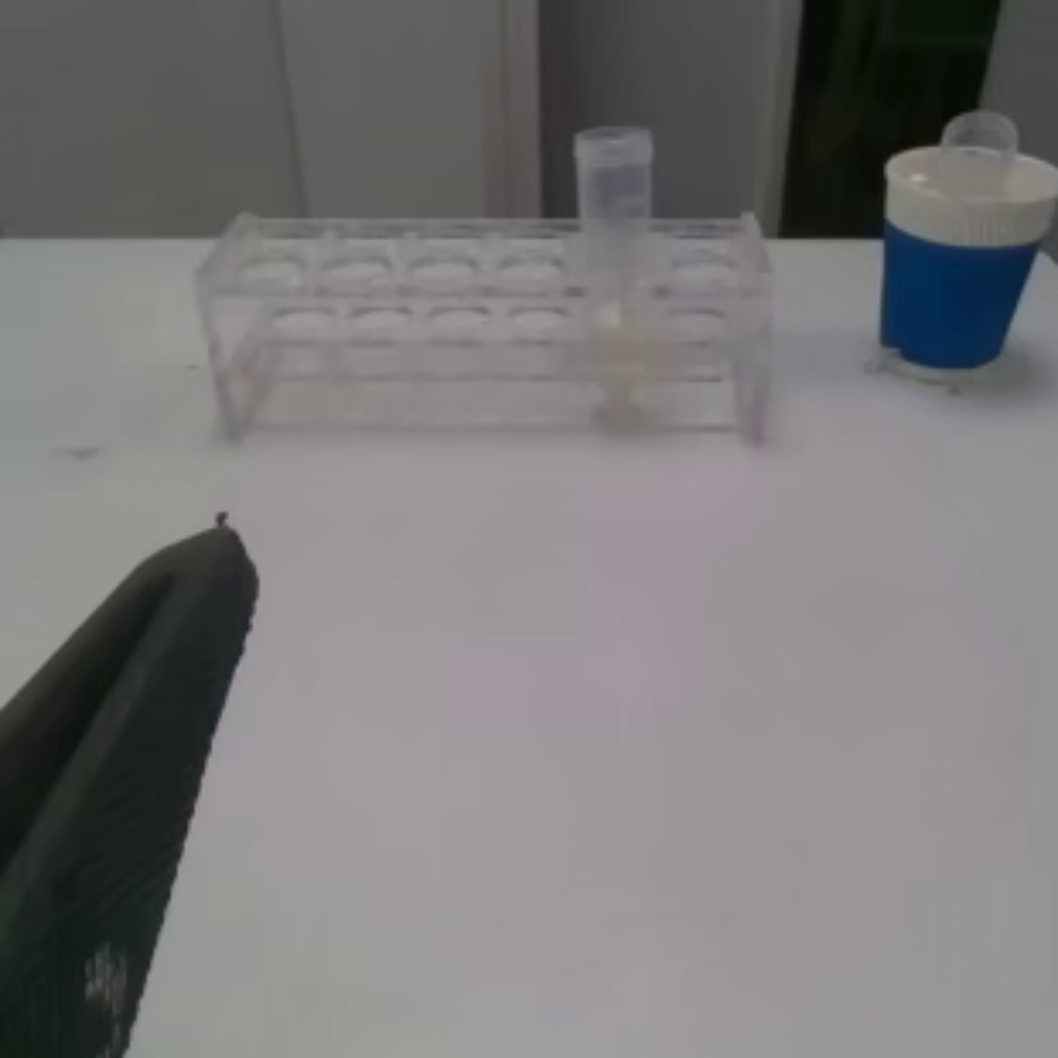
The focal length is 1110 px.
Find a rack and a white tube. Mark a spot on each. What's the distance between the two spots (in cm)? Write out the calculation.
Rack: pixel (489, 325), depth ≈ 50.2 cm
White tube: pixel (616, 254), depth ≈ 46.8 cm
Difference across the image ≈ 6.0 cm
Depth difference = 50.2 − 46.8 = 3.4 cm
Distance = √(difference across the image² + depth difference²) = √(6.0² + 3.4²) = 6.9 cm
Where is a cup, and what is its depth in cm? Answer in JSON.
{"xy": [967, 254], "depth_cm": 48.6}
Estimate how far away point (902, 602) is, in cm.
39.8
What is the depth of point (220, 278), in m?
0.47
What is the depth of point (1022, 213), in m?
0.48
